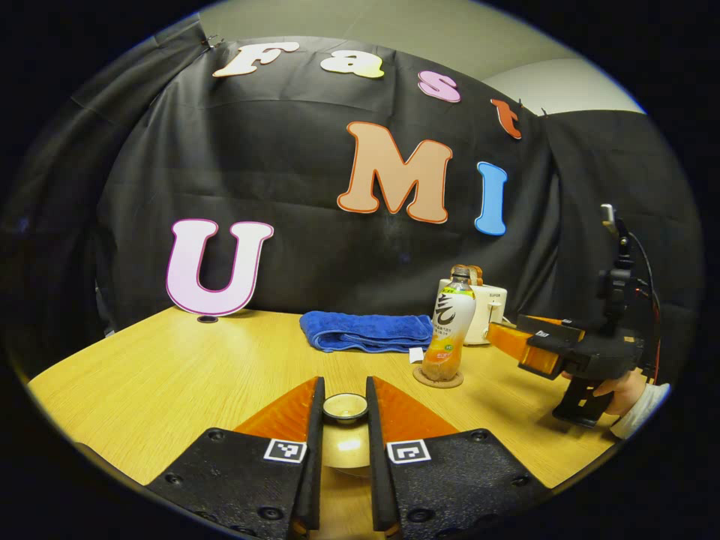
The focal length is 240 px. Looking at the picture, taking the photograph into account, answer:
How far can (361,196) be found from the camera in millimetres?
673

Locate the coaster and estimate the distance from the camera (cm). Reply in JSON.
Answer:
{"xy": [440, 384], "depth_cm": 35.3}

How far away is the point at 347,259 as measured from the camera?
738 millimetres

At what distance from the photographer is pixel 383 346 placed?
1.684 ft

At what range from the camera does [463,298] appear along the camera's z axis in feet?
1.17

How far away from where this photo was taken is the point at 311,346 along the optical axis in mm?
485

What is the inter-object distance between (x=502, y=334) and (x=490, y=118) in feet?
3.75

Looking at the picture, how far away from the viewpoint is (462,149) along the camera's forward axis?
30.24 inches

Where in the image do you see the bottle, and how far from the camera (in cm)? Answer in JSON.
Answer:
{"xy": [451, 330], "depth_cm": 36.3}

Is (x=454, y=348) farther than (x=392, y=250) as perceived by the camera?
No

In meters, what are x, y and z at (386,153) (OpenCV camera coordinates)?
(0.087, -0.412, 0.666)

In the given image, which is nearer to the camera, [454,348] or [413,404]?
[413,404]

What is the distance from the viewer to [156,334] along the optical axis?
0.34 m

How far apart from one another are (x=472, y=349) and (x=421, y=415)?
0.55m

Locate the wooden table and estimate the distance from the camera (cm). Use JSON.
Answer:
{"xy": [184, 376], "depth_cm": 24.7}

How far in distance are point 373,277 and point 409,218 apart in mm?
245

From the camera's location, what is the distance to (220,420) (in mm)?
184

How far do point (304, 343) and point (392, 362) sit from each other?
19.5 cm

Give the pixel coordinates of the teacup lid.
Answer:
(344, 408)

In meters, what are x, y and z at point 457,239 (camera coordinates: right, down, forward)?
(0.361, -0.127, 0.827)

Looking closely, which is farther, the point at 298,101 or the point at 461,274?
the point at 298,101
